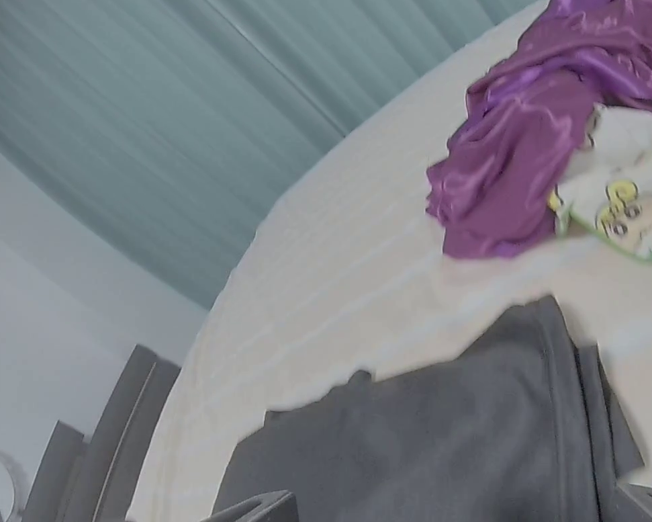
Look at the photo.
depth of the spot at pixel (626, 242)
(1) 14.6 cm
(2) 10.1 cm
1
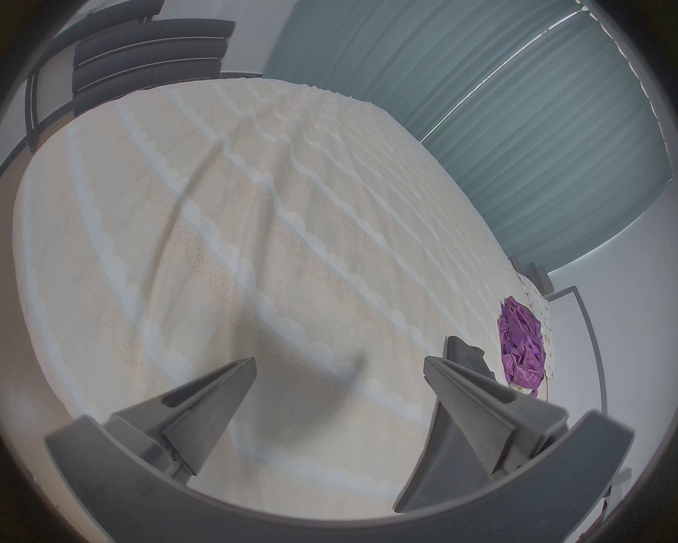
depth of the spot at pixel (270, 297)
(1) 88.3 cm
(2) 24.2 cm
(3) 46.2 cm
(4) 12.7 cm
4
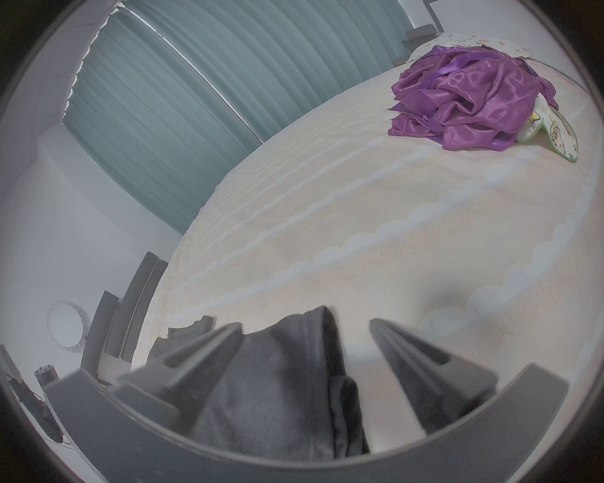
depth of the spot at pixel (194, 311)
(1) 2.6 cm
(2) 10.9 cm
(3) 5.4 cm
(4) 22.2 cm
4
